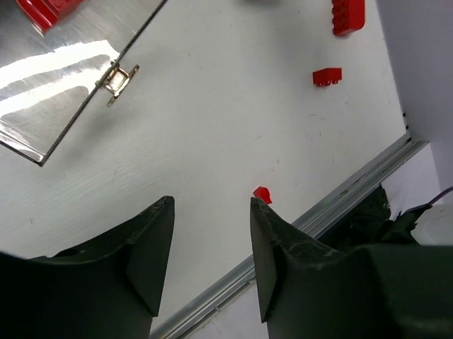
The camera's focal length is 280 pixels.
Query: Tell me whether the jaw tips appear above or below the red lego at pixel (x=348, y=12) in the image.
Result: Below.
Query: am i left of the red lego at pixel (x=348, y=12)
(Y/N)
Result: Y.
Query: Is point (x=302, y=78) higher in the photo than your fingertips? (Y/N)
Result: Y.
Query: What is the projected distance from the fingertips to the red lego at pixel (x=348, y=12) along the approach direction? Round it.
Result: 39 cm.
